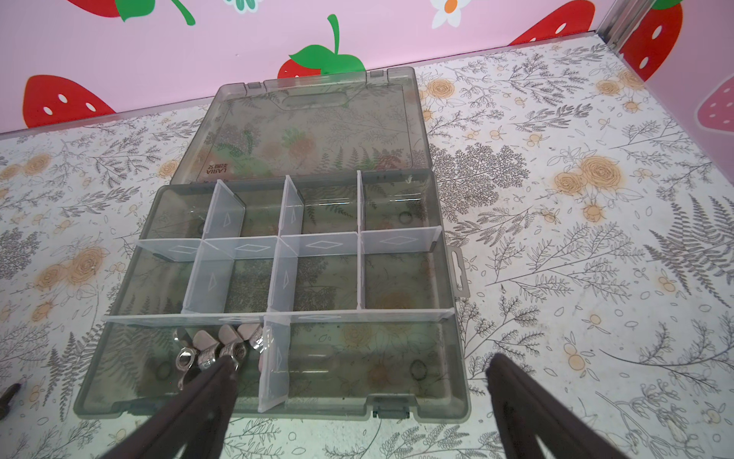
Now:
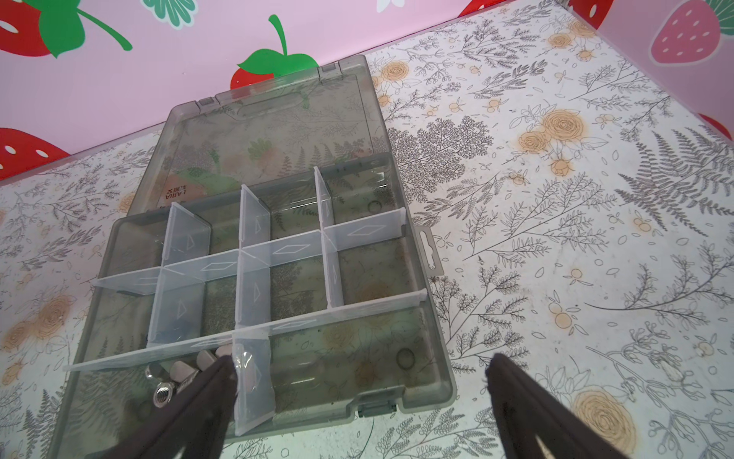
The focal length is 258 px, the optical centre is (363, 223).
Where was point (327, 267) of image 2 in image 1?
[360, 270]
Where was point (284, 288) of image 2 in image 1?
[309, 279]
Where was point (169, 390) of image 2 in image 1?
[191, 356]
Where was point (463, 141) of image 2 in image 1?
[500, 170]
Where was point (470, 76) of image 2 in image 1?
[514, 106]
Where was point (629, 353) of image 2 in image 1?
[637, 406]
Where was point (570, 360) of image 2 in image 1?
[578, 402]
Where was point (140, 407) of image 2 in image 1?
[159, 367]
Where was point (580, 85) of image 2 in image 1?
[622, 136]
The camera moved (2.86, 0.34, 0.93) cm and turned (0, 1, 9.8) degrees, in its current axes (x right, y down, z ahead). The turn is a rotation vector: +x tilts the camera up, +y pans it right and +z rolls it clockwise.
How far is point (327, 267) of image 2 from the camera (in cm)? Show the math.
In image 1: (360, 270)
Lens distortion: small
With the camera's turn undone = (360, 270) rotated by (0, -1, -9.8) degrees = (364, 270)
Parallax in x = 364 - 327 = 37 px
Pixels from centre = 364 - 363 = 1 px
Depth = (focal length · move right - pixels from centre · move ahead) / parallax = (258 · 2.86 - 1 · 0.93) / 37 = (737.88 - 0.93) / 37 = 736.95 / 37 = 19.9 cm
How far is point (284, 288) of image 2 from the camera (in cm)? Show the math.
In image 1: (309, 279)
Lens distortion: small
With the camera's turn undone = (309, 279) rotated by (0, -1, -9.8) degrees = (315, 288)
Parallax in x = 315 - 284 = 31 px
Pixels from centre = 315 - 363 = -48 px
Depth = (focal length · move right - pixels from centre · move ahead) / parallax = (258 · 2.86 - (-48) · 0.93) / 31 = (737.88 - (-44.64)) / 31 = 782.52 / 31 = 25.2 cm
